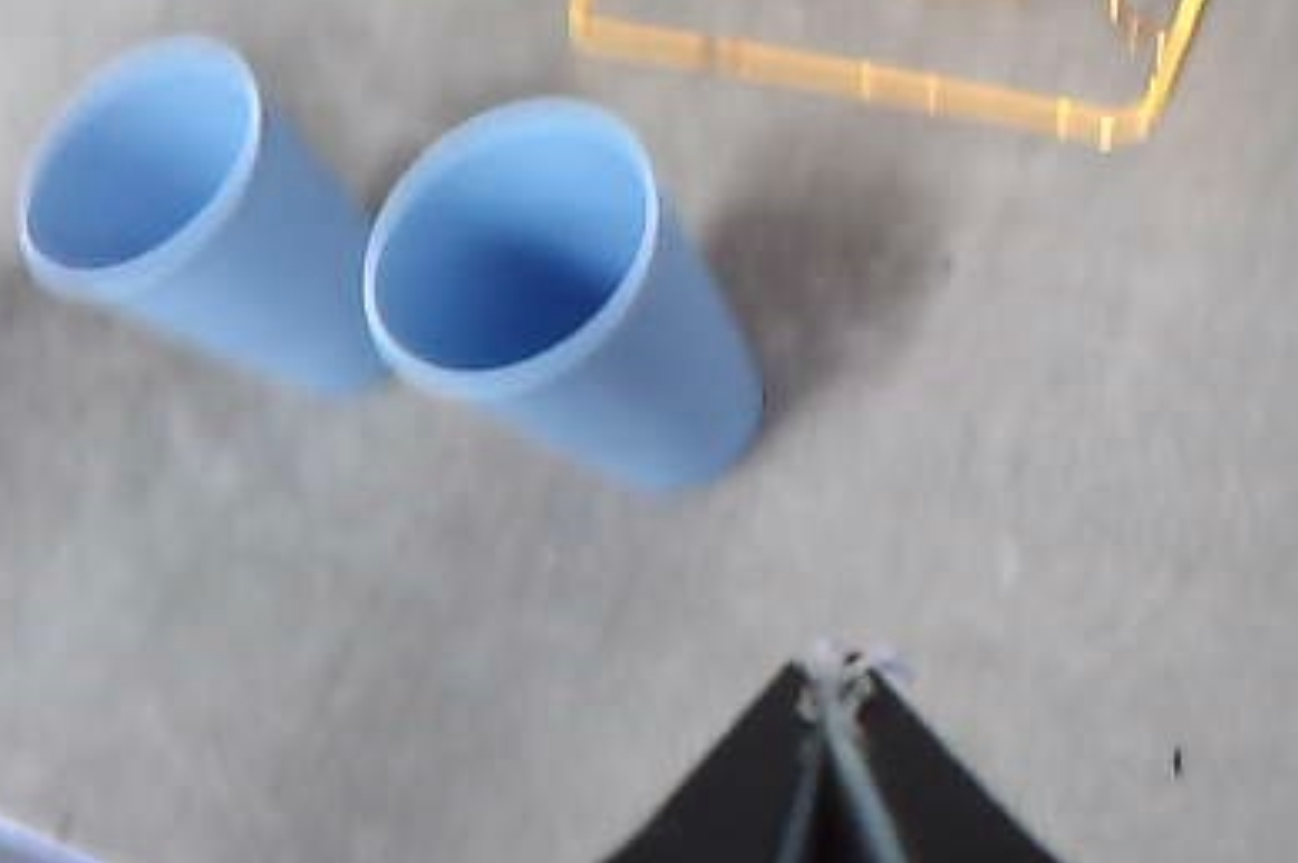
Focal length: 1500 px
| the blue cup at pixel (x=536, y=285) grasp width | 75mm |
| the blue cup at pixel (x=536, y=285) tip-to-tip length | 110mm |
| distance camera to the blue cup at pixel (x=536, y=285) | 441mm |
